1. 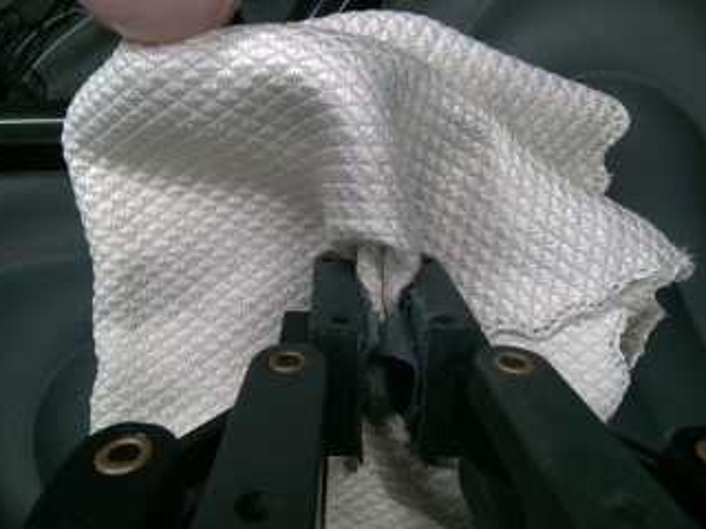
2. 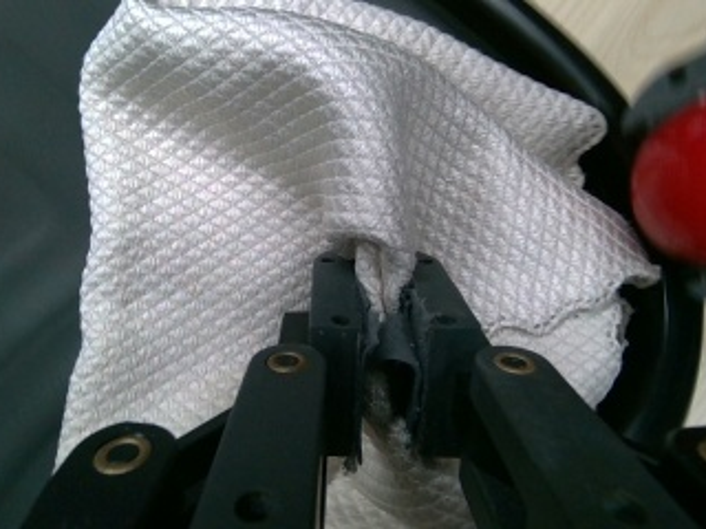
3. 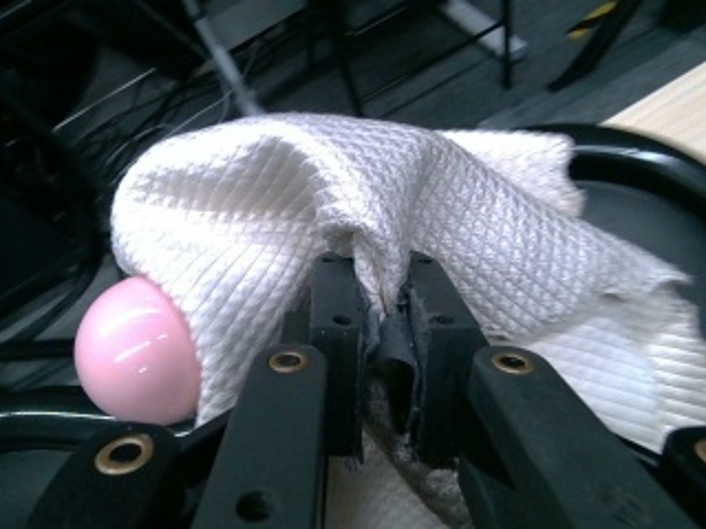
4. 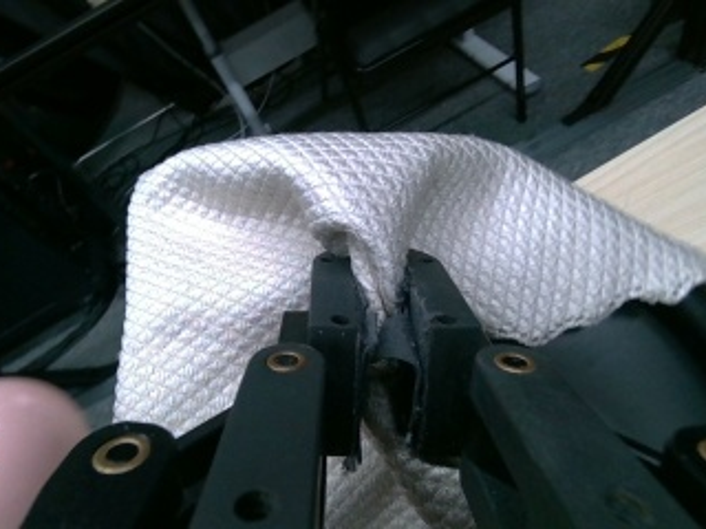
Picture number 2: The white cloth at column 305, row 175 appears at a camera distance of 0.116 m.
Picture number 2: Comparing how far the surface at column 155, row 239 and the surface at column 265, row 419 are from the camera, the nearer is the surface at column 265, row 419.
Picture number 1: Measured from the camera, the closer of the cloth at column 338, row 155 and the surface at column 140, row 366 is the cloth at column 338, row 155.
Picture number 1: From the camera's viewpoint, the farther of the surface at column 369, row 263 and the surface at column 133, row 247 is the surface at column 133, row 247.
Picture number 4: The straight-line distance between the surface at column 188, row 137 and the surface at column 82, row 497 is 1.976 m.
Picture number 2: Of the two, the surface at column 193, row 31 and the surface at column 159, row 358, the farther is the surface at column 159, row 358.
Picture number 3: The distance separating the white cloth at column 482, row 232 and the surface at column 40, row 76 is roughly 2.022 m.
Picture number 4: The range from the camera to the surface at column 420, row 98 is 1.535 m.
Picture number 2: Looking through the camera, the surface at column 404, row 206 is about 0.106 m away.
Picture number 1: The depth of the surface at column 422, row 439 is 0.082 m.
